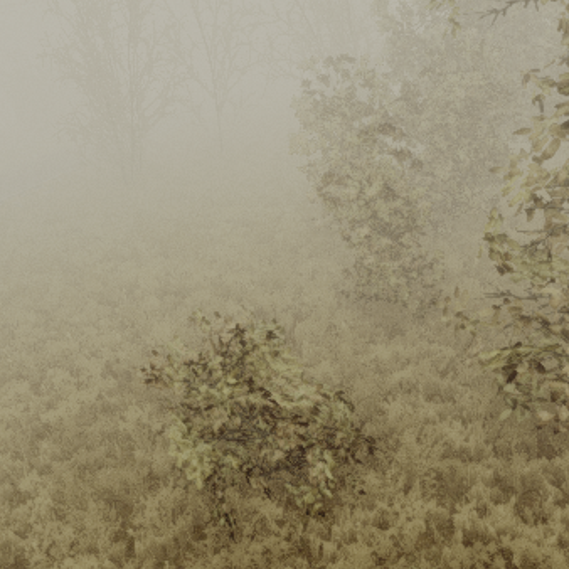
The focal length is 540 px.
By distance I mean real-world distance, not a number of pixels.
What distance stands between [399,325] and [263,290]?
10.3ft

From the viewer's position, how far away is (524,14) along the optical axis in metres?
16.5

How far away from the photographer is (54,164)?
101ft

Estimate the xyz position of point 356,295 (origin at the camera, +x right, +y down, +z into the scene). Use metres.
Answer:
(1.28, 0.21, 10.53)

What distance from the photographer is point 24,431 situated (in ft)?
25.5

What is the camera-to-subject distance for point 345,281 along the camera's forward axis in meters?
11.1

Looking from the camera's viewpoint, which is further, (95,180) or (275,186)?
(95,180)

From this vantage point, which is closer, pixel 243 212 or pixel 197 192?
pixel 243 212

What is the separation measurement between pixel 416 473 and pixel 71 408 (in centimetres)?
472

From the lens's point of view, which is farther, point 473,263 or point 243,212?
point 243,212

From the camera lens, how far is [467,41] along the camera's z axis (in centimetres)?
1139

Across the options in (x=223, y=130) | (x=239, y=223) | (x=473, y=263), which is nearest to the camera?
(x=473, y=263)

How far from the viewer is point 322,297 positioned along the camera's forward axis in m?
10.1

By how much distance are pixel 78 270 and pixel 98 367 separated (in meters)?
5.79

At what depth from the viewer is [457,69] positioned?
13.2 m

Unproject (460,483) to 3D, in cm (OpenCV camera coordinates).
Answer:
(189, 220, 623)

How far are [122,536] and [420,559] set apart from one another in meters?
3.25

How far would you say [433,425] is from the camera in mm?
7250

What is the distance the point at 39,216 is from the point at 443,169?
595 inches

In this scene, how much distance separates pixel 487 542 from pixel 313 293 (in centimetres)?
531

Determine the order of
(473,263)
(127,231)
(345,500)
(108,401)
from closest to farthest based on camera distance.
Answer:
(345,500), (108,401), (473,263), (127,231)

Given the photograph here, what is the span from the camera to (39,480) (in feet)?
21.4
